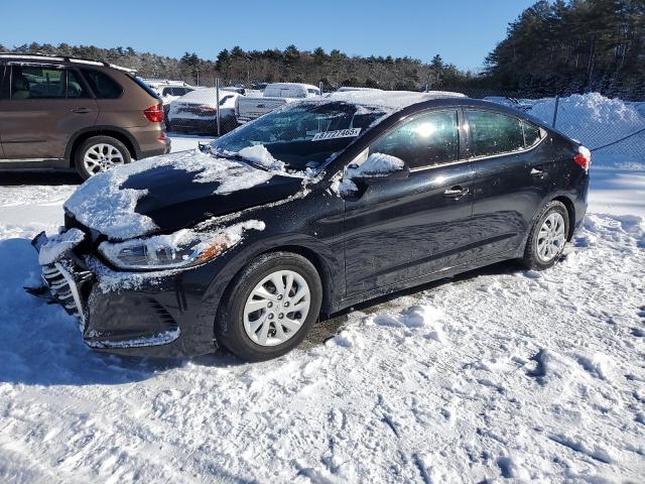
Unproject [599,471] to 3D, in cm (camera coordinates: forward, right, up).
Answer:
(236, 121, -100)

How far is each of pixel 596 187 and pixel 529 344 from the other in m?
5.93

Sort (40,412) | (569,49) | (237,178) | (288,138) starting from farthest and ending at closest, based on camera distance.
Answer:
1. (569,49)
2. (288,138)
3. (237,178)
4. (40,412)

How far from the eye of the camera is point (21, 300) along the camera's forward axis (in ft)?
12.2

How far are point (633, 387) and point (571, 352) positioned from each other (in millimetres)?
418

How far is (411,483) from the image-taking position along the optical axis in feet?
7.41

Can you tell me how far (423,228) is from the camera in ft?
12.5

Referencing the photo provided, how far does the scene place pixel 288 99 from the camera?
14.9 meters

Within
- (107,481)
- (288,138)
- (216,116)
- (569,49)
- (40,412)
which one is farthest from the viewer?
(569,49)

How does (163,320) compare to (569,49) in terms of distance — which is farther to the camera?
(569,49)

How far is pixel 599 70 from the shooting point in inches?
1484

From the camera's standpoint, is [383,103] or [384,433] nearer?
[384,433]

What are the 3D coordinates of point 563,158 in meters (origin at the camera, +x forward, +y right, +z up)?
(4.86, 2.18, 0.75)

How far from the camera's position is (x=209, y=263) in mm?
2898

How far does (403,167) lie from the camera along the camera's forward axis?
3.50 metres

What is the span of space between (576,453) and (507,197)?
7.65 ft

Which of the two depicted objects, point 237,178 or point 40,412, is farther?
point 237,178

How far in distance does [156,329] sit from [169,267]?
34cm

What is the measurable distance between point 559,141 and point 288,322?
10.6 feet

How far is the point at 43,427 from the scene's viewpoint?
2.56 meters

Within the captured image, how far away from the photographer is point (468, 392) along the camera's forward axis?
2.92 m

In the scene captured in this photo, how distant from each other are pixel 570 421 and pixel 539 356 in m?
0.66

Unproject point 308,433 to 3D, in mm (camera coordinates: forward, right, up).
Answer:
(2562, -65, -909)
